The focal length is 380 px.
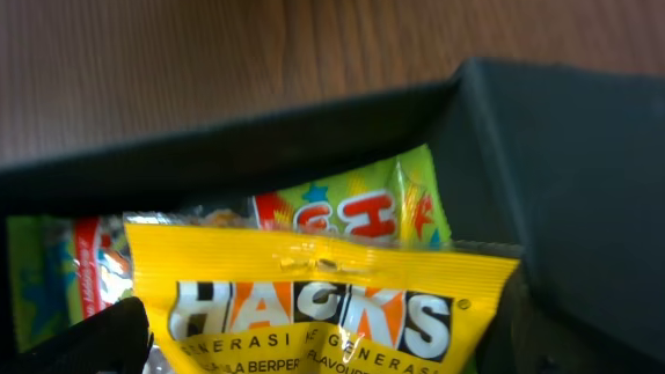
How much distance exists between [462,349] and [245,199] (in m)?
0.112

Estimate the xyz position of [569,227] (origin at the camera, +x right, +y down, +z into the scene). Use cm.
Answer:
(7.4, 1.3, 11.8)

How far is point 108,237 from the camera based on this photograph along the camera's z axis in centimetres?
16.9

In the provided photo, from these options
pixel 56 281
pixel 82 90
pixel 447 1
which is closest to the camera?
pixel 56 281

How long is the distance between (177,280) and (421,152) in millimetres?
106

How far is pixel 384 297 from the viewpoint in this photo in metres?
0.116

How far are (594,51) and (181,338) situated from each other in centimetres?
24.7

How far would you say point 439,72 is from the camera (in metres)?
0.203

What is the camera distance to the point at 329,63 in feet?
0.658

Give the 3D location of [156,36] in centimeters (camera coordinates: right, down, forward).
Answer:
(-9.4, -8.1, 19.9)

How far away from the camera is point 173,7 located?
0.202 m

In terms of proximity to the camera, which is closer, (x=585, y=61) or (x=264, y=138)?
(x=264, y=138)

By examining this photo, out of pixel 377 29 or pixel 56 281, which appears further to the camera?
pixel 377 29

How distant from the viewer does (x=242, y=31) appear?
201 mm

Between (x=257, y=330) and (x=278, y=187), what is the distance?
80 millimetres

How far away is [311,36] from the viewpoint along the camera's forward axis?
0.203 metres

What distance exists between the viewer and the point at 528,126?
0.397 ft

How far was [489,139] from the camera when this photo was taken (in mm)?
112

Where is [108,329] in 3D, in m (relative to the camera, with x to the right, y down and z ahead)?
(-0.049, 0.031, 0.080)

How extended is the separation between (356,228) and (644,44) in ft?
0.639

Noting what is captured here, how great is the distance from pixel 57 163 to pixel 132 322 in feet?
0.184

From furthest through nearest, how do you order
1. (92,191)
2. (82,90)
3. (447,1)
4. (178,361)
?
1. (447,1)
2. (82,90)
3. (92,191)
4. (178,361)
